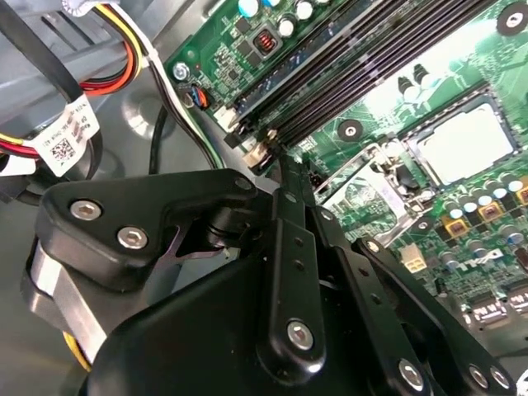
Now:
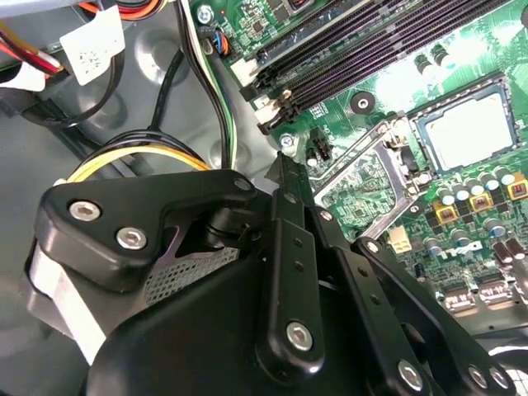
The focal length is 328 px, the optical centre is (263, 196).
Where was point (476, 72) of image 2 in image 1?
[460, 85]
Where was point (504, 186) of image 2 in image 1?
[512, 192]
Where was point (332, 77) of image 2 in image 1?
[316, 110]
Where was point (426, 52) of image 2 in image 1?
[404, 74]
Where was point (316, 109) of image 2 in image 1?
[304, 143]
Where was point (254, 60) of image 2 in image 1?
[233, 109]
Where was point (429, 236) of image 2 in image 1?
[444, 250]
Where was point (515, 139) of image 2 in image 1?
[514, 144]
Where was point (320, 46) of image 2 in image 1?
[298, 84]
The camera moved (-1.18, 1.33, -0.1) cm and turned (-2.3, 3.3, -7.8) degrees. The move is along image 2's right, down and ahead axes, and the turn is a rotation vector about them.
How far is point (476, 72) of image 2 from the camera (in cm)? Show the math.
Same point in image 1: (460, 85)
Lens distortion: small
Corrected for the turn = (460, 85) rotated by (2.3, -3.3, 7.8) degrees = (451, 100)
Parallax in y = 100 − 72 = 28 px
Pixels from centre = 100 − 196 = -96 px
Depth = (focal length × move down − pixels from centre × move ahead) / parallax = (328 × 1.33 − (-96) × (-0.1)) / 28 = (436.24 − 9.6) / 28 = 426.64 / 28 = 15.2 cm
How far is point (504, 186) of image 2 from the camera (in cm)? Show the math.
Same point in image 1: (512, 192)
Lens distortion: small
Corrected for the turn = (512, 192) rotated by (2.3, -3.3, 7.8) degrees = (483, 211)
Parallax in y = 211 − 186 = 25 px
Pixels from centre = 211 − 196 = 15 px
Depth = (focal length × move down − pixels from centre × move ahead) / parallax = (328 × 1.33 − 15 × (-0.1)) / 25 = (436.24 − (-1.5)) / 25 = 437.74 / 25 = 17.5 cm
